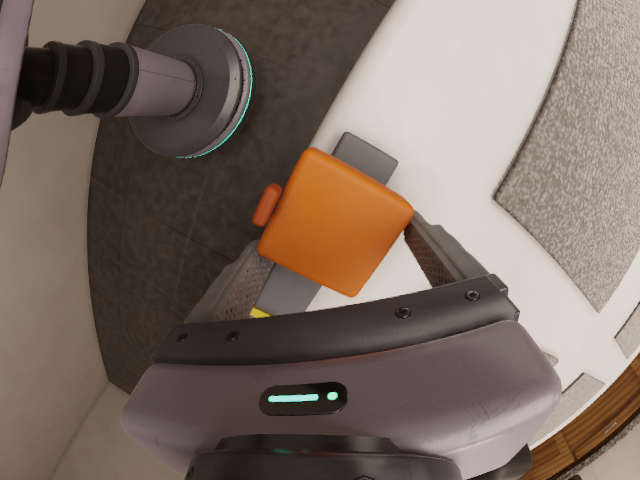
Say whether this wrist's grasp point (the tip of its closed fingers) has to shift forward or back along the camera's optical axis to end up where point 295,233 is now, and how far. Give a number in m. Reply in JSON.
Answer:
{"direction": "back", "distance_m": 0.029}

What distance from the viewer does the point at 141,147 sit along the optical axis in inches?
35.08

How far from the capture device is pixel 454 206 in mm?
191

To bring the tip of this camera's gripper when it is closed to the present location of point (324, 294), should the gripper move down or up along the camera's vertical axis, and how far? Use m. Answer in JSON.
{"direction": "down", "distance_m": 0.049}

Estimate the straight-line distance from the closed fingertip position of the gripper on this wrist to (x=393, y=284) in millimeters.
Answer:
78

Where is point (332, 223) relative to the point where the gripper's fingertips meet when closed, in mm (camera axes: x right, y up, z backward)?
(-2, 10, 33)

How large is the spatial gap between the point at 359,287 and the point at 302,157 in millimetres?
91

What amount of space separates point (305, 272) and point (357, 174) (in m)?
0.070

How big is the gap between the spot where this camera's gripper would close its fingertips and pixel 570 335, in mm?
418

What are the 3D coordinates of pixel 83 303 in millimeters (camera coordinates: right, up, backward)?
(-1633, -439, -1223)

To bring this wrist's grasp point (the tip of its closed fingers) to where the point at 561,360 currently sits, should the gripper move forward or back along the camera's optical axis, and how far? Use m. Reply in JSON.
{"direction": "forward", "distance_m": 0.090}

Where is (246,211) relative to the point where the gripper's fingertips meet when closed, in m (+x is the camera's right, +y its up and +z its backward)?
(-0.299, 0.112, -0.803)

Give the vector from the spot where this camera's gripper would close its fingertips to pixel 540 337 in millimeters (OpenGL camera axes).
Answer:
(297, -135, -65)

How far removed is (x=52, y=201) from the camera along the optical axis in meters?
0.732

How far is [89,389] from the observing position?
1.439m

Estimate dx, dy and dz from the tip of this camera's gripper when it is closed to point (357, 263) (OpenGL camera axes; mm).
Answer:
(14, -15, 23)

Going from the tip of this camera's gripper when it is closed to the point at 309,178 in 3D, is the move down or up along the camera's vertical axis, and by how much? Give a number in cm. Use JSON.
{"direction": "up", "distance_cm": 3.5}

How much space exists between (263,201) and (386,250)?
0.080m

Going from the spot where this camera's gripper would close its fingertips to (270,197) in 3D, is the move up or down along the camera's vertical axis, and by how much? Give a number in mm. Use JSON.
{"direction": "up", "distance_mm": 23}

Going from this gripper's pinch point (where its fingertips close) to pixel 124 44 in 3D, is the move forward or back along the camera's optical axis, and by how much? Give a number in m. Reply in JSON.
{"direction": "forward", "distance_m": 0.107}
